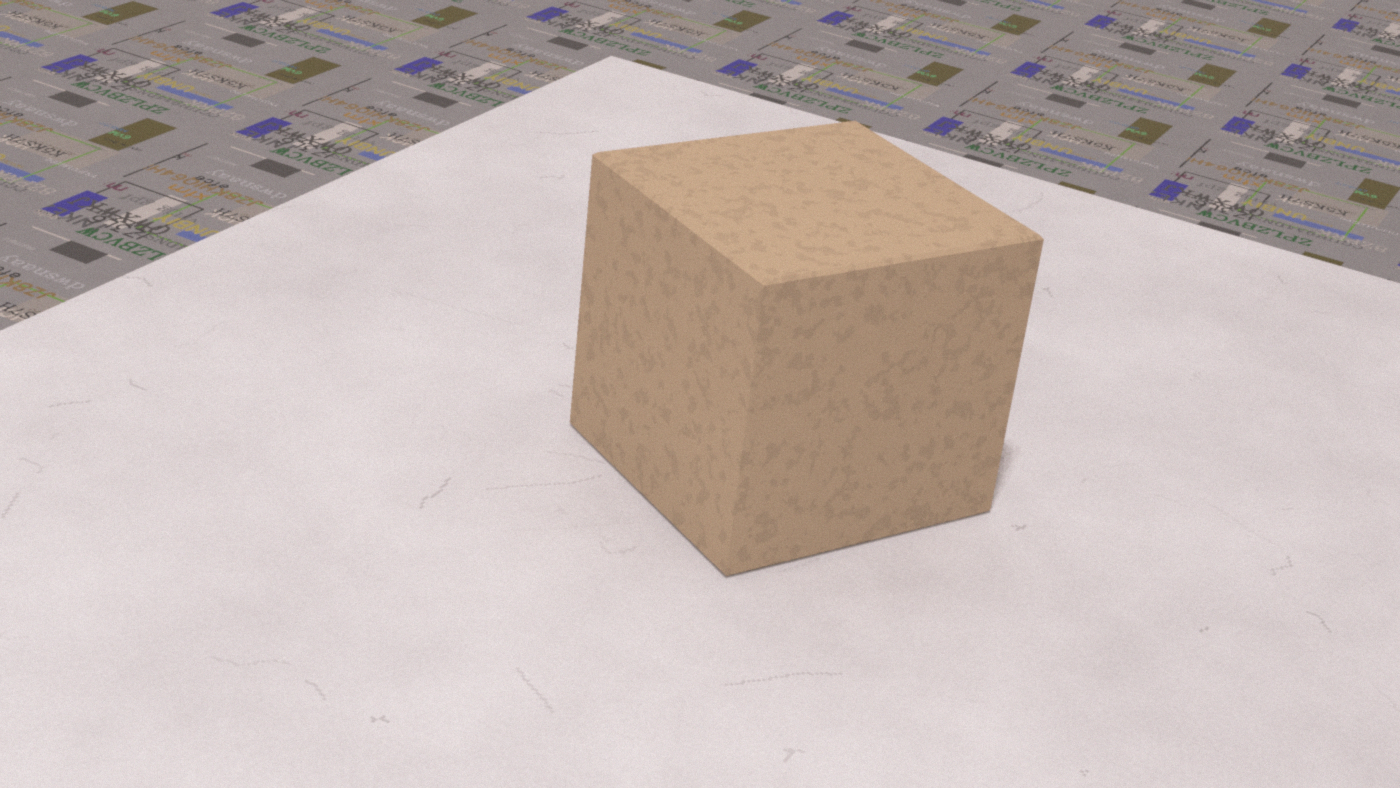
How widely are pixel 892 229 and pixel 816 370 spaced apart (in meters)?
0.032

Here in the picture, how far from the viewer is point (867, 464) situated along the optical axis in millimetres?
400

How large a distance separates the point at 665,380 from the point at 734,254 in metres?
0.038

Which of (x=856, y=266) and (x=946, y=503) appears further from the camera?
(x=946, y=503)

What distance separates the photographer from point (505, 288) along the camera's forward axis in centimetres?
49.7

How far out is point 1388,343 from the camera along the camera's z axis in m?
0.522

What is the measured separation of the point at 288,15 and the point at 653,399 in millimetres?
2767

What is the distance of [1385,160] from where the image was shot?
117.57 inches

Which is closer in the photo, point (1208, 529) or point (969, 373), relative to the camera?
point (969, 373)

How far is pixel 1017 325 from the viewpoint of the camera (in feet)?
1.327

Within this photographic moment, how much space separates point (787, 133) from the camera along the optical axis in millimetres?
431

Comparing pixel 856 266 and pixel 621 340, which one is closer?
pixel 856 266

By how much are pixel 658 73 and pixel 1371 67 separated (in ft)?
9.794

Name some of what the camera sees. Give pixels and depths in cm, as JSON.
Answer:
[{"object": "box", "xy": [798, 338], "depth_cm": 37.5}]

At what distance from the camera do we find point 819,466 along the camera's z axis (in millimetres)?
393

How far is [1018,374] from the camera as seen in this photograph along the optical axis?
0.485 metres

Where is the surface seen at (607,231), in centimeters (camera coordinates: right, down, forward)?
(-1.8, -3.2, 41.1)

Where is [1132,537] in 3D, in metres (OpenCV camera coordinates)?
(0.089, 0.029, 0.424)
